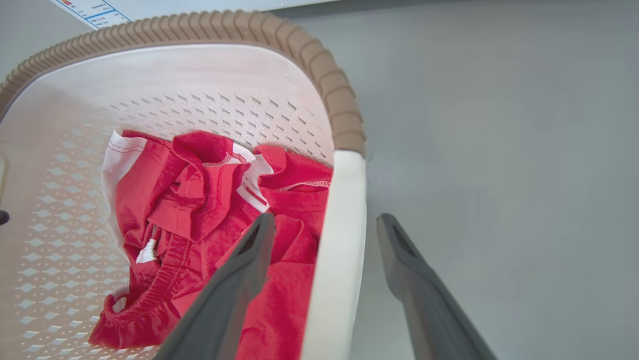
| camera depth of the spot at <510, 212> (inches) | 7.0 |
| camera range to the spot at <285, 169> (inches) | 8.1 |
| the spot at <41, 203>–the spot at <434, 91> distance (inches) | 14.1 |
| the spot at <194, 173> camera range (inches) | 9.1 |
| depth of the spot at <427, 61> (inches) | 9.0 |
